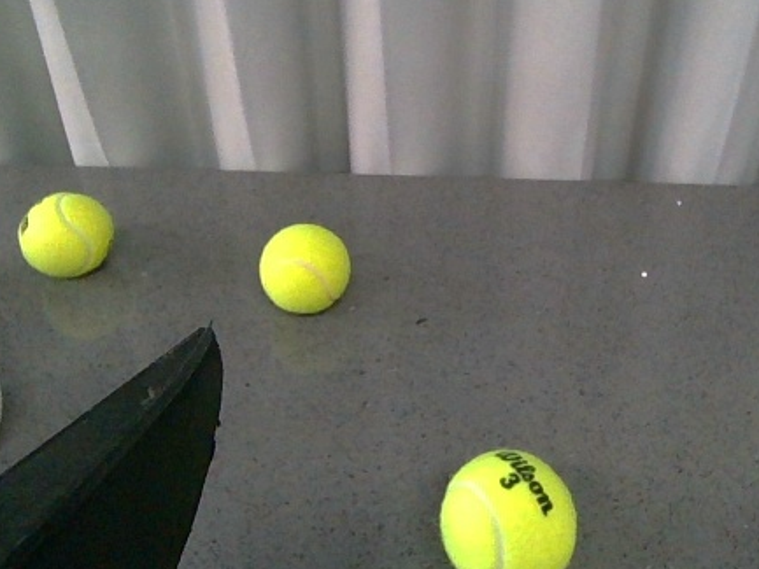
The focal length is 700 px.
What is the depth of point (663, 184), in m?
0.728
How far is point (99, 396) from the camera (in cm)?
46.2
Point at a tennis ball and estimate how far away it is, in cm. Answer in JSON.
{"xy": [507, 512], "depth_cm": 31.9}
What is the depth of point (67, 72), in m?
0.665
